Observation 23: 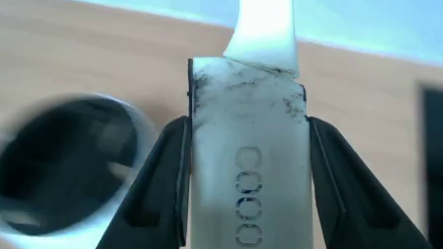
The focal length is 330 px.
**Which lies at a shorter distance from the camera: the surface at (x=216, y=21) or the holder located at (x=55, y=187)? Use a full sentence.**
In this photo, of the surface at (x=216, y=21) and the holder located at (x=55, y=187), the one closer to the camera is the holder located at (x=55, y=187).

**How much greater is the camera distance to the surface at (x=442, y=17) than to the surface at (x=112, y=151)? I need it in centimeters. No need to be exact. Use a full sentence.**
From the camera, the surface at (x=442, y=17) is more distant than the surface at (x=112, y=151) by 26 centimeters.

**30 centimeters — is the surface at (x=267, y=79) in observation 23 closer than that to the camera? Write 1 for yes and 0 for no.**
1

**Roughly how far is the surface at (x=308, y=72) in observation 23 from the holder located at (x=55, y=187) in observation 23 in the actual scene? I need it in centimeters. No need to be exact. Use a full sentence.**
The real-world distance between the surface at (x=308, y=72) in observation 23 and the holder located at (x=55, y=187) in observation 23 is approximately 50 centimeters.

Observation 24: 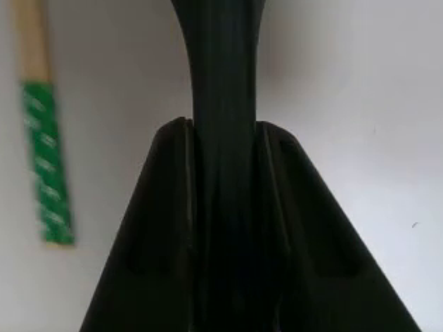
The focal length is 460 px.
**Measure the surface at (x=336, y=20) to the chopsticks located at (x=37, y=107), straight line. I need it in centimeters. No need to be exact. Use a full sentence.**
The surface at (x=336, y=20) and the chopsticks located at (x=37, y=107) sit about 14 centimeters from each other.

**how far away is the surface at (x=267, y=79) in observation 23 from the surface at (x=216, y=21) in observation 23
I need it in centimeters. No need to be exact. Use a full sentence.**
Going straight from the surface at (x=216, y=21) in observation 23 to the surface at (x=267, y=79) in observation 23 covers 62 centimeters.

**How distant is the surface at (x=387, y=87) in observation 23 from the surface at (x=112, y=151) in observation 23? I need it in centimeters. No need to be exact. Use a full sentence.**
Measured point to point, the surface at (x=112, y=151) in observation 23 and the surface at (x=387, y=87) in observation 23 are 52 centimeters apart.

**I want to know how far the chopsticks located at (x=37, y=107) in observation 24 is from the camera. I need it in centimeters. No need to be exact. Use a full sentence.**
The camera sees the chopsticks located at (x=37, y=107) in observation 24 at a depth of 20 centimeters.

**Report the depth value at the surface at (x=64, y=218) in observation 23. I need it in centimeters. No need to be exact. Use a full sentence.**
The surface at (x=64, y=218) in observation 23 sits 26 centimeters from the camera.

